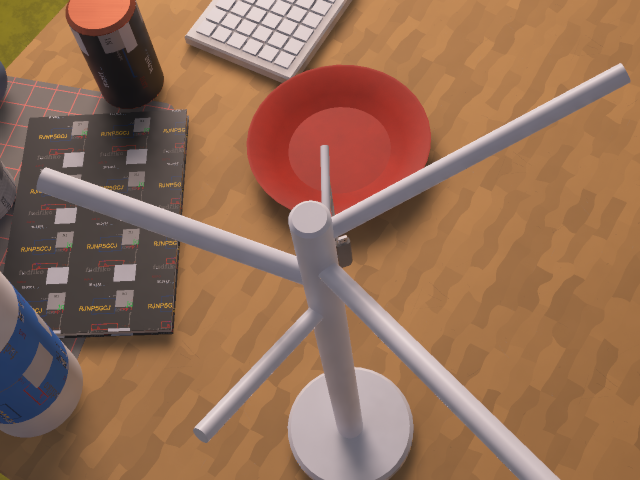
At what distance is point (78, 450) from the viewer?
2.629 feet

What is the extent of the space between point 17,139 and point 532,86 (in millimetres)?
519

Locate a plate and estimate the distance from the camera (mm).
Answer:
(345, 119), 931 mm

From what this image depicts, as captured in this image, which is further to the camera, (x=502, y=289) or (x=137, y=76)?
(x=137, y=76)

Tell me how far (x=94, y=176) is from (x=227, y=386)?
0.831ft

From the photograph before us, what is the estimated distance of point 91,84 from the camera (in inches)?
38.73

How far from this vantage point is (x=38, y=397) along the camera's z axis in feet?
2.48

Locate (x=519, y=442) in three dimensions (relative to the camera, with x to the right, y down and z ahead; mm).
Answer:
(85, 87, 405)

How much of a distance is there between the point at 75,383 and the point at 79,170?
0.727 feet

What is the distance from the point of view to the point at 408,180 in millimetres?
470

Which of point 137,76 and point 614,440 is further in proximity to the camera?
point 137,76

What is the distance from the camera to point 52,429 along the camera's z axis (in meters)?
0.81

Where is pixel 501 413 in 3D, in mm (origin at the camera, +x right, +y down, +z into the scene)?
(151, 144, 785)

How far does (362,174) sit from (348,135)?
4.7cm

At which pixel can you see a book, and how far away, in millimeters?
(88, 248), 879 millimeters

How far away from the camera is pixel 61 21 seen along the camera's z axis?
1028mm

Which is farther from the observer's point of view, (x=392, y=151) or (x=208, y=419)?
(x=392, y=151)

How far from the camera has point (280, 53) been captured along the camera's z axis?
37.79 inches

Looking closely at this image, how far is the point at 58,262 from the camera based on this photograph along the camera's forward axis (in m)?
0.88
